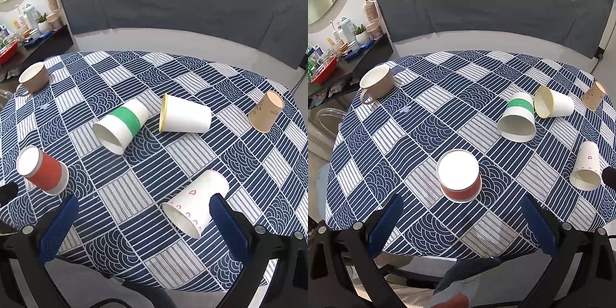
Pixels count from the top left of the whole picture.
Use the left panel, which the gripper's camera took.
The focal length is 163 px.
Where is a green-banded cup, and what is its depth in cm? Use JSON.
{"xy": [122, 126], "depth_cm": 26.1}
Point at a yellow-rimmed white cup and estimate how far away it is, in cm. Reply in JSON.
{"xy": [186, 118], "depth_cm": 27.1}
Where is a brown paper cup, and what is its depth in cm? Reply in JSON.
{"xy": [266, 111], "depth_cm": 26.2}
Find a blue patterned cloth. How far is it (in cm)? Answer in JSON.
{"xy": [168, 164], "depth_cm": 29.0}
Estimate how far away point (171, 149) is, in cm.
30.4
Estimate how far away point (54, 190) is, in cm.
26.3
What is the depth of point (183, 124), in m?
0.277
